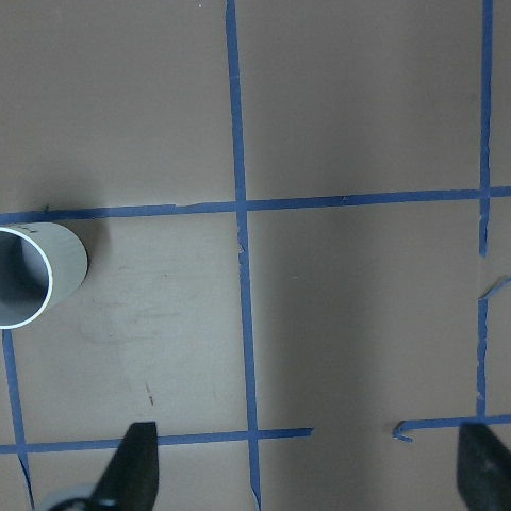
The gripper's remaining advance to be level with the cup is 31 cm.
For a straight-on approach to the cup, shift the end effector 26 cm left and 1 cm up.
